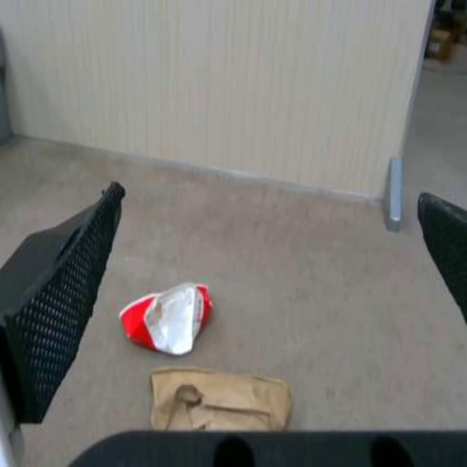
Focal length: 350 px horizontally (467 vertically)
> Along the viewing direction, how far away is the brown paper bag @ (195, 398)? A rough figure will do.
Around 18 inches.
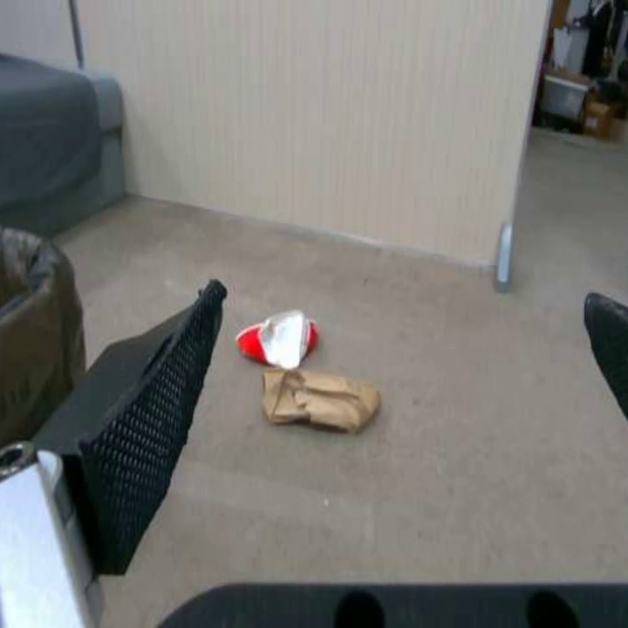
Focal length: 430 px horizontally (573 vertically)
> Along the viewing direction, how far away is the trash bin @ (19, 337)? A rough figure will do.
Around 15 inches.
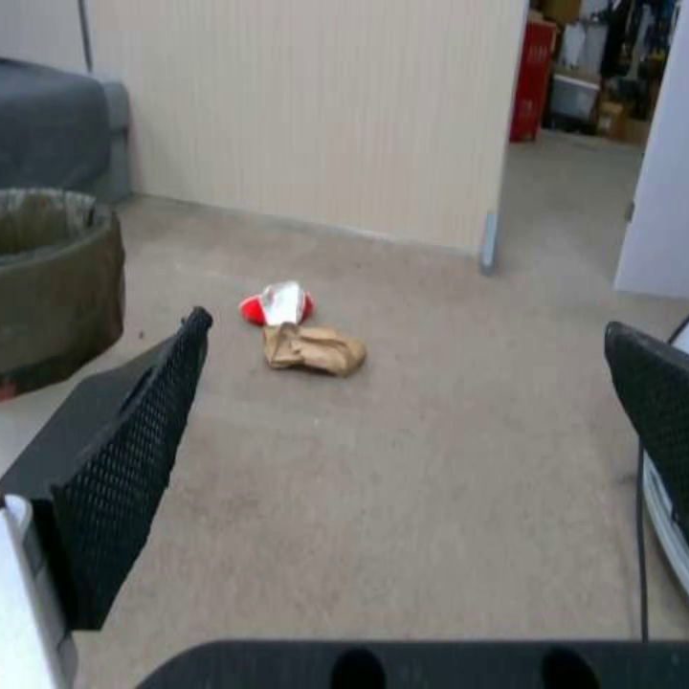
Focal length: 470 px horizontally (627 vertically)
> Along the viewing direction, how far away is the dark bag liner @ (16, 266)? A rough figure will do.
Around 20 inches.
